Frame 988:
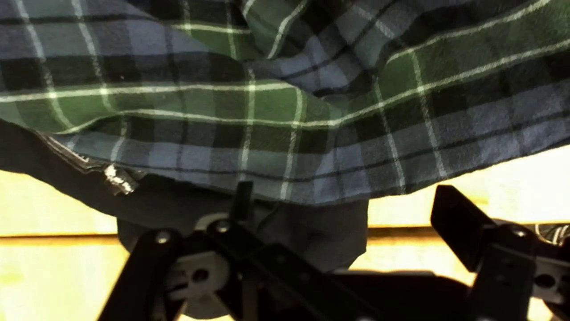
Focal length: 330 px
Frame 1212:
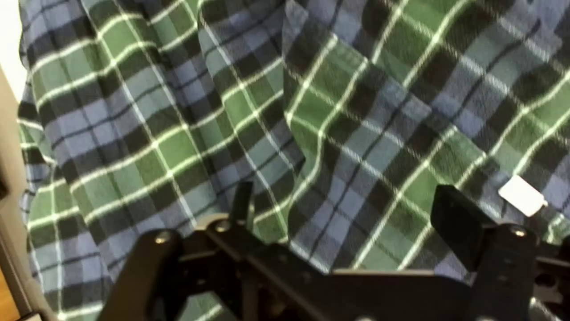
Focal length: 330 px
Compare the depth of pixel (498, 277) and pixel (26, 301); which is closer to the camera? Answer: pixel (498, 277)
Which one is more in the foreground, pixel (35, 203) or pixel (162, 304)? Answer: pixel (162, 304)
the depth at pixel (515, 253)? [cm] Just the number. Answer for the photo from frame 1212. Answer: 9.7
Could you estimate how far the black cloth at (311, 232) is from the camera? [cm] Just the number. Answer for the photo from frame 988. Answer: 25.7
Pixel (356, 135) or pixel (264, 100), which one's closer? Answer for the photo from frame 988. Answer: pixel (264, 100)
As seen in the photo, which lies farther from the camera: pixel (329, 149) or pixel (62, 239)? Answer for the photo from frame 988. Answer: pixel (62, 239)
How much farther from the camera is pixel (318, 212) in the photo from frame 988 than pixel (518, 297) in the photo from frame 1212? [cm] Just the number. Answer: 17.1
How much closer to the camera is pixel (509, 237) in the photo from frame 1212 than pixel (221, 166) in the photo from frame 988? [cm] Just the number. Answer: 10.6
